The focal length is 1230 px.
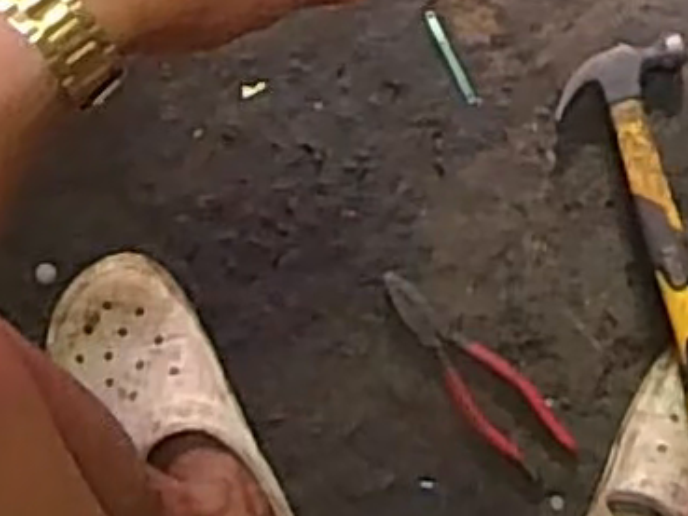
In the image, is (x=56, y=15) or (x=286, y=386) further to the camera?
(x=286, y=386)

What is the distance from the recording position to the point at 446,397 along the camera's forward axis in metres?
0.847

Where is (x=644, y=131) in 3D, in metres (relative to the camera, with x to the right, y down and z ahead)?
(0.204, -0.086, 0.823)

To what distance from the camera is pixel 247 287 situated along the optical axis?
0.870 metres

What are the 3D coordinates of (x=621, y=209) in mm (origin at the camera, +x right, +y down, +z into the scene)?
(193, -34, 844)

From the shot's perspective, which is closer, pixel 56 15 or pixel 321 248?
pixel 56 15

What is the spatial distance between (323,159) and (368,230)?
60 mm

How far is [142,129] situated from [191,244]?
0.285 ft

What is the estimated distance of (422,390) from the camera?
2.787 feet

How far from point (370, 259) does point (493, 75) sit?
6.26 inches

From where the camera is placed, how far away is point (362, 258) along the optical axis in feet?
2.853

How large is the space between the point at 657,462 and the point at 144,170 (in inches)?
15.79

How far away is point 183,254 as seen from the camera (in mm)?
872

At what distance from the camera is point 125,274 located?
822mm

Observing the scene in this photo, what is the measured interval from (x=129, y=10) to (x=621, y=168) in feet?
1.686

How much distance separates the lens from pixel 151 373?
2.662 ft

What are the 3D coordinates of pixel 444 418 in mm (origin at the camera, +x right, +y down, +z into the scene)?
(70, 111, 851)

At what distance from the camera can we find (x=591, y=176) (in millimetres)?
849

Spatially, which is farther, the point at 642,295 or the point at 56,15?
the point at 642,295

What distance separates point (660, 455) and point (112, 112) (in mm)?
436

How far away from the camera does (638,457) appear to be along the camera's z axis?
781 mm
